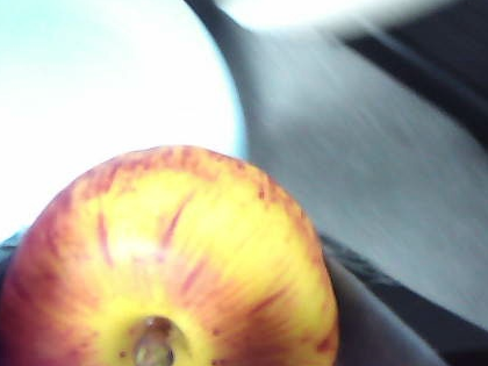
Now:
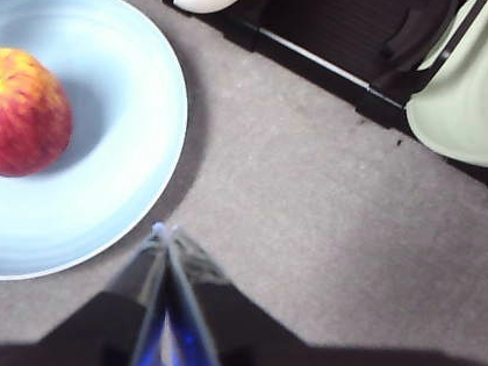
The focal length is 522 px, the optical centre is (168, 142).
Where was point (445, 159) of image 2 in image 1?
out of view
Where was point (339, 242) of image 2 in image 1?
hidden
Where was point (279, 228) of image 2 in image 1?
hidden
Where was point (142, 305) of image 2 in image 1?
on the gripper
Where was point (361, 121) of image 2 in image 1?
[486, 158]
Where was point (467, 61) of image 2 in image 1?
out of view
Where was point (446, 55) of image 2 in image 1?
out of view
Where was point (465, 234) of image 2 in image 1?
out of view
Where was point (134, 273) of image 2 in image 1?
on the gripper
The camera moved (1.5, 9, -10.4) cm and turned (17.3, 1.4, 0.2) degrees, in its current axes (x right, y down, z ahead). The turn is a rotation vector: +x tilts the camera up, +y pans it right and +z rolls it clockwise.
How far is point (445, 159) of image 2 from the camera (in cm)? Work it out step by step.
Match in image 1: out of view, so can't triangulate
Depth by eye ≈ 31.2 cm
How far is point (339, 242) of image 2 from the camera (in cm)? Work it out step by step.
Match in image 1: hidden, so can't triangulate
Depth by eye ≈ 30.1 cm
